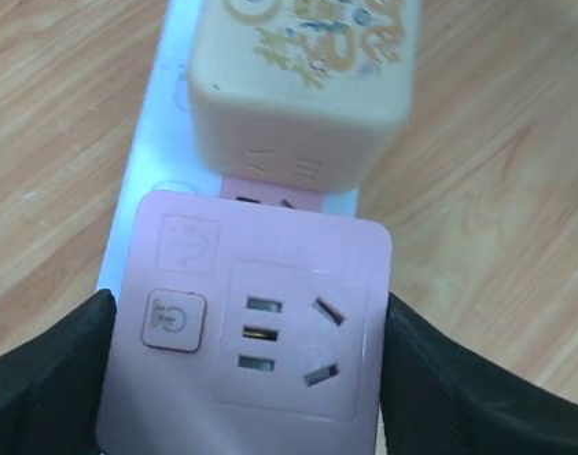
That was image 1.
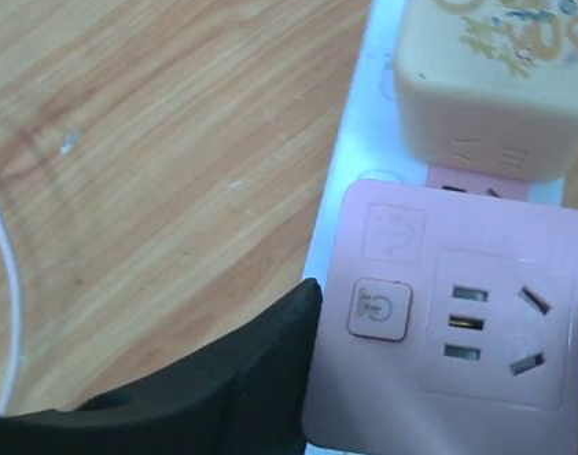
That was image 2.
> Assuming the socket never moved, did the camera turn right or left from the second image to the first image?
Right.
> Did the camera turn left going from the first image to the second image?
Yes.
